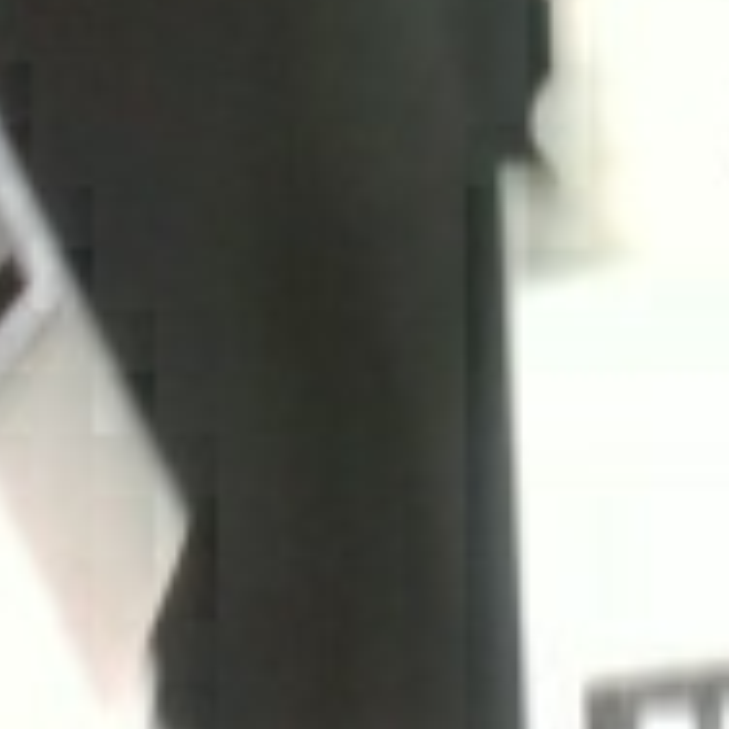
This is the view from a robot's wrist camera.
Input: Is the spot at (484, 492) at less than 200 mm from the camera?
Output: Yes
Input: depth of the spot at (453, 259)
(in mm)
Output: Around 132 mm
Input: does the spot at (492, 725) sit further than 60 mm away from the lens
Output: Yes
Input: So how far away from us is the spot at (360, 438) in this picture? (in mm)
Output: Around 136 mm
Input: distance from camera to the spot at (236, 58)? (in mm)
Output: Around 130 mm
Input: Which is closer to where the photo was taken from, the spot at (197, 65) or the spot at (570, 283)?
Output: The spot at (570, 283)
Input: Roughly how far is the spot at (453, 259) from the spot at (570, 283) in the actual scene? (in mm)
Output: Around 31 mm
